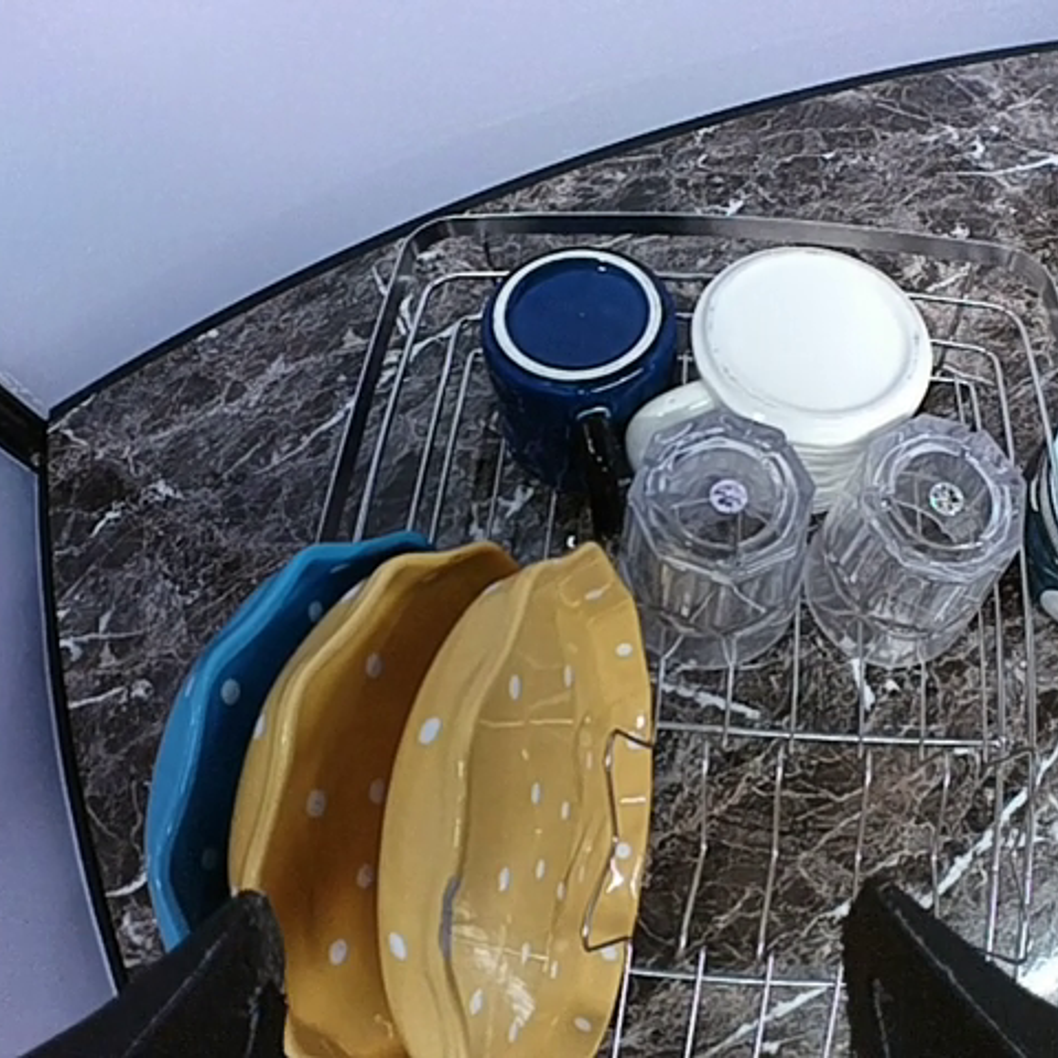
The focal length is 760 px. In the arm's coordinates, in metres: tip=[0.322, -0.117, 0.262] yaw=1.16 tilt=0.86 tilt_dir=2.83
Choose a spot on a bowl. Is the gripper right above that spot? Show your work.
Bowl: pixel (230, 677)
Spot straight below the gripper: (626, 882)
Offset right in the image ≈ -0.092 m
Offset up in the image ≈ 0.053 m
Image right, in the arm's axes = (cos(yaw), sin(yaw)) = (cos(1.16), sin(1.16)) = (0.399, 0.917)
Image up, in the arm's axes = (-sin(yaw), cos(yaw)) = (-0.917, 0.399)
Move = offset right × image right + offset up × image up = -0.092 × (0.399, 0.917) + 0.053 × (-0.917, 0.399) = (-0.085, -0.063) m
Target = tip + move = (0.322, -0.117) + (-0.085, -0.063) = (0.237, -0.180) m
Length of the move = √((-0.085)² + (-0.063)²) = 0.106 m
Lined up (within 0.02 m)? 0.106 ≥ 0.02, so no
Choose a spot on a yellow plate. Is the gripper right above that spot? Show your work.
Yellow plate: pixel (554, 876)
Spot straight below the gripper: (626, 882)
Offset right in the image ≈ -0.024 m
Offset up in the image ≈ 0.005 m
Image right, in the arm's axes = (cos(yaw), sin(yaw)) = (cos(1.16), sin(1.16)) = (0.399, 0.917)
Image up, in the arm's axes = (-sin(yaw), cos(yaw)) = (-0.917, 0.399)
Move = offset right × image right + offset up × image up = -0.024 × (0.399, 0.917) + 0.005 × (-0.917, 0.399) = (-0.014, -0.020) m
Target = tip + move = (0.322, -0.117) + (-0.014, -0.020) = (0.308, -0.137) m
Length of the move = √((-0.014)² + (-0.020)²) = 0.024 m
Lined up (within 0.02 m)? 0.024 ≥ 0.02, so no
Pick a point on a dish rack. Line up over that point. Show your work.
Dish rack: pixel (814, 770)
Spot straight below the gripper: (626, 882)
Offset right in the image ≈ 0.088 m
Offset up in the image ≈ 0.045 m
Image right, in the arm's axes = (cos(yaw), sin(yaw)) = (cos(1.16), sin(1.16)) = (0.399, 0.917)
Image up, in the arm's axes = (-sin(yaw), cos(yaw)) = (-0.917, 0.399)
Move = offset right × image right + offset up × image up = 0.088 × (0.399, 0.917) + 0.045 × (-0.917, 0.399) = (-0.006, 0.099) m
Target = tip + move = (0.322, -0.117) + (-0.006, 0.099) = (0.316, -0.018) m
Length of the move = √((-0.006)² + 0.099²) = 0.099 m
Lined up to begin with (within 0.02 m)? 0.099 ≥ 0.02, so no
